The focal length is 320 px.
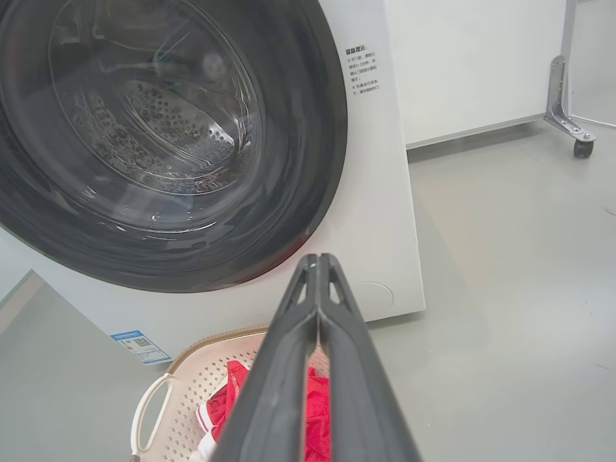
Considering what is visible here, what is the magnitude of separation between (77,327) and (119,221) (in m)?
0.70

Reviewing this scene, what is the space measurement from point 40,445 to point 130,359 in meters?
0.23

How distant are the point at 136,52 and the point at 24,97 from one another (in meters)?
0.15

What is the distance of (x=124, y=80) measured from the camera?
15.96 inches

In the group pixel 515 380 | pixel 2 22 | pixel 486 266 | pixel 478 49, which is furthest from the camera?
pixel 478 49

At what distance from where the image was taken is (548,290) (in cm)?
56.2

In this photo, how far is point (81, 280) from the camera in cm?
52.4

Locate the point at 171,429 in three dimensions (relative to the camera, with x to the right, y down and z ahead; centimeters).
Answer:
(-20.2, 29.4, 45.9)

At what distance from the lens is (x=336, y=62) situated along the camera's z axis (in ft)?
1.11

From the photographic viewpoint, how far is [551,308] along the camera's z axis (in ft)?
1.75

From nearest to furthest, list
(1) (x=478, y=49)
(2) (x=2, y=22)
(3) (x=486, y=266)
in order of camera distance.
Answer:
(2) (x=2, y=22) < (3) (x=486, y=266) < (1) (x=478, y=49)

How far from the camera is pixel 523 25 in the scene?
822 millimetres

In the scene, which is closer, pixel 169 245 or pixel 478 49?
pixel 169 245

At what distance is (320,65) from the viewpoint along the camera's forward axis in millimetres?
340

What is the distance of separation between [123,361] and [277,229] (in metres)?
0.62

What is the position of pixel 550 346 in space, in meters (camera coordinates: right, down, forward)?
(0.402, 0.190, 0.480)

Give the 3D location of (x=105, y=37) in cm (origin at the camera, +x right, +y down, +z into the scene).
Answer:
(-22.0, -21.1, 37.3)

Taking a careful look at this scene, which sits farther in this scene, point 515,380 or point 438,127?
point 438,127

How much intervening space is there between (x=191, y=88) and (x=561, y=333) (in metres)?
0.67

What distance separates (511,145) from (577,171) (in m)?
0.25

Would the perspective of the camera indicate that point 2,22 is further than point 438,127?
No

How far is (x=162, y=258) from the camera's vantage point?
18.60 inches

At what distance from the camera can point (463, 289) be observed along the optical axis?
63.0cm
